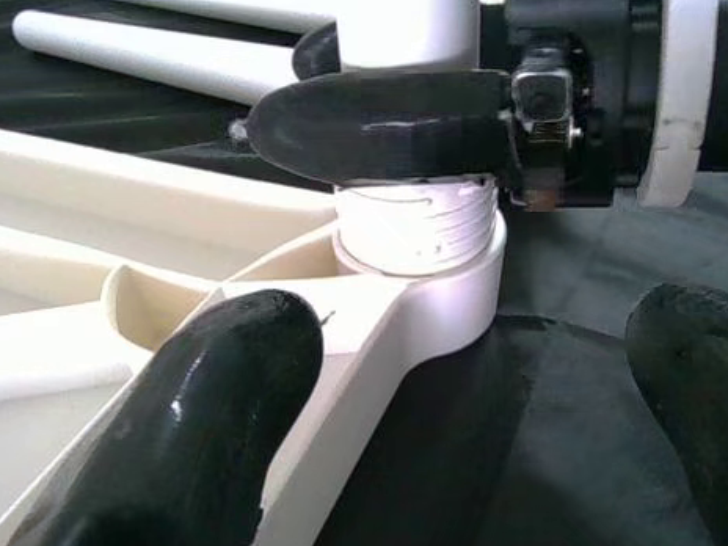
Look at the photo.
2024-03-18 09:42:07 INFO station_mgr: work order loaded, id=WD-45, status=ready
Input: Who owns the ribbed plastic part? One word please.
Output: Unknown
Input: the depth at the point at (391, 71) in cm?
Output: 14.9
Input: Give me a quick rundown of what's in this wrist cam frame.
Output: A threaded post sits at a round socket on a ribbed plastic part, with a dark robotic finger across the post. More rods lie in the background at the upper left. Other rounded fingertips reach in from the bottom left and the right edge.
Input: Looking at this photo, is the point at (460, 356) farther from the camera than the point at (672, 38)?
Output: yes
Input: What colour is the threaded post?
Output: White
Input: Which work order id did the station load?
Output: WD-45
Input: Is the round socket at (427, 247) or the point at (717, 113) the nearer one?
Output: point at (717, 113)
